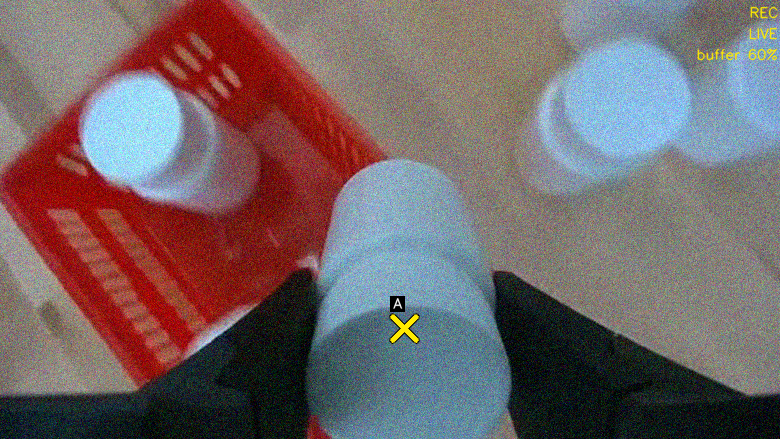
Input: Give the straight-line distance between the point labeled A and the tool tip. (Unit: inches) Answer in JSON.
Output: {"answer_in": 1.4}
